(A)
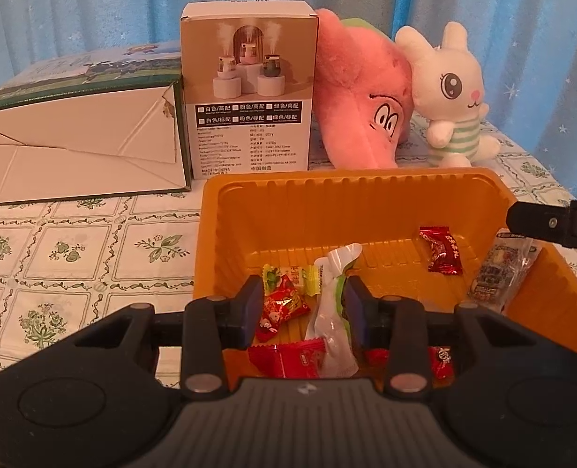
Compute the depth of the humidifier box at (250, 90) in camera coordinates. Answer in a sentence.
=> In camera coordinates, the humidifier box at (250, 90) has a depth of 33.0 cm.
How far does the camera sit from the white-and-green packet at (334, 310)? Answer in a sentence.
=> In camera coordinates, the white-and-green packet at (334, 310) has a depth of 23.0 cm.
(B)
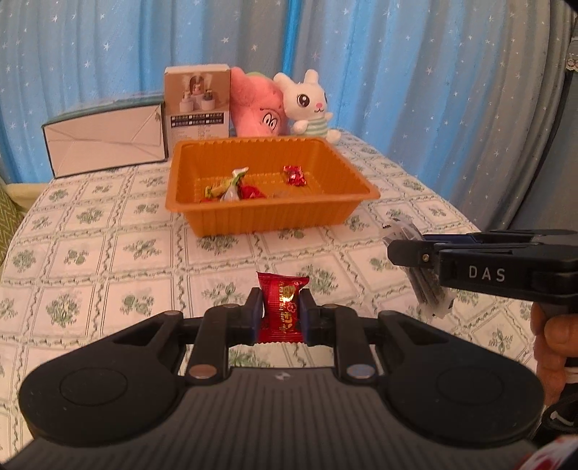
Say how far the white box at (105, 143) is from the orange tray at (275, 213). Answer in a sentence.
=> Taking depth into account, the white box at (105, 143) and the orange tray at (275, 213) are 39.4 cm apart.
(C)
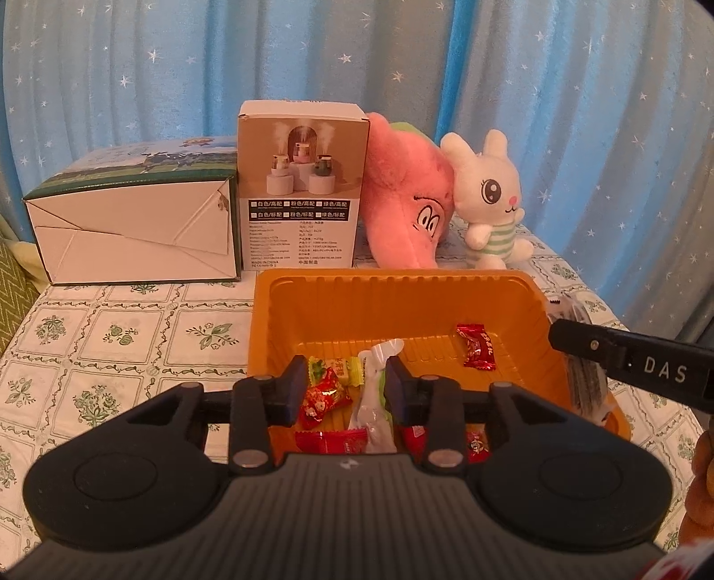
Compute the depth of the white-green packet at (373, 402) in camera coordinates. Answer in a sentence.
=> The distance from the camera to the white-green packet at (373, 402) is 22.8 cm.
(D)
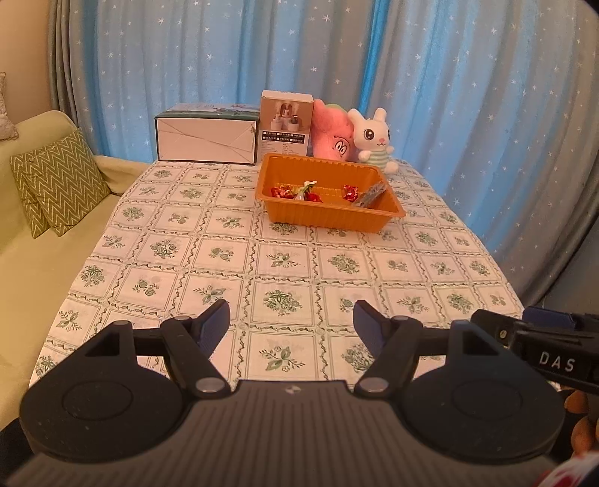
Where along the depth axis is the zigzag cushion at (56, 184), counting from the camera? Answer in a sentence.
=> The zigzag cushion at (56, 184) is at a depth of 84.7 cm.
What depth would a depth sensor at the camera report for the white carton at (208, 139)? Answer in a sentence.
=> The range from the camera to the white carton at (208, 139) is 67.5 cm.
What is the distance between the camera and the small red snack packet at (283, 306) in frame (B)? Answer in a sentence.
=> The depth of the small red snack packet at (283, 306) in frame (B) is 14.6 cm.
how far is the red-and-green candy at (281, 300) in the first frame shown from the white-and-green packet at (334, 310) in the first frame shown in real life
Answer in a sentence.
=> The vector from the white-and-green packet at (334, 310) in the first frame shown to the red-and-green candy at (281, 300) in the first frame shown has a length of 4.1 cm.
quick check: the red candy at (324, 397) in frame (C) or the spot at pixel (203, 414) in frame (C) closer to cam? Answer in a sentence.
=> Of the spot at pixel (203, 414) in frame (C) and the red candy at (324, 397) in frame (C), the one nearer the lens is the spot at pixel (203, 414) in frame (C).
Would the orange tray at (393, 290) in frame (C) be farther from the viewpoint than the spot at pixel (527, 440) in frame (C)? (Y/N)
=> Y
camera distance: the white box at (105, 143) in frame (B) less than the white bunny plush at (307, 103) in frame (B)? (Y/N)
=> Y
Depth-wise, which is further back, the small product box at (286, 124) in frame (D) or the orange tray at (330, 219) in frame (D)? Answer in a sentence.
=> For the small product box at (286, 124) in frame (D) versus the orange tray at (330, 219) in frame (D), the deeper object is the small product box.
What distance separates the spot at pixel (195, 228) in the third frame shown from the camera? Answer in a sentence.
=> The spot at pixel (195, 228) in the third frame shown lies at roughly 32.1 cm from the camera.
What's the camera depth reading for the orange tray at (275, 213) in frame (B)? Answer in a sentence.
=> From the lens, the orange tray at (275, 213) in frame (B) is about 33.7 cm away.
